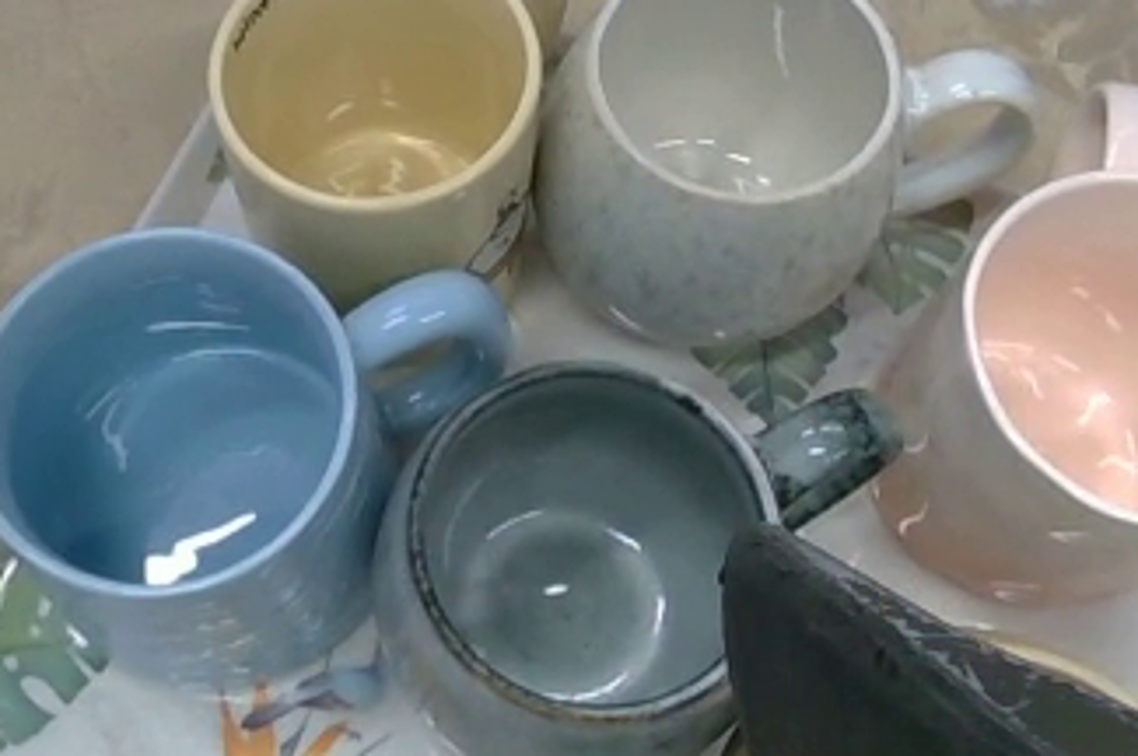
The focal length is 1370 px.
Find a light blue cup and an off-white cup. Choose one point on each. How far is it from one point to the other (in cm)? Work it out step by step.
Light blue cup: pixel (173, 449), depth ≈ 37.9 cm
Off-white cup: pixel (751, 148), depth ≈ 38.2 cm
Difference across the image ≈ 18.2 cm
Depth difference = 38.2 − 37.9 = 0.3 cm
Total distance = √(difference across the image² + depth difference²) = √(18.2² + 0.3²) = 18.2 cm
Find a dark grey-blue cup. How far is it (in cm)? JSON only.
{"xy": [576, 565], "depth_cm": 36.1}
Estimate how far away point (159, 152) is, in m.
0.438
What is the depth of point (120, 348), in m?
0.351
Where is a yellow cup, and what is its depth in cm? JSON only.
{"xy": [376, 113], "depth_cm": 38.9}
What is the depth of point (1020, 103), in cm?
34.6
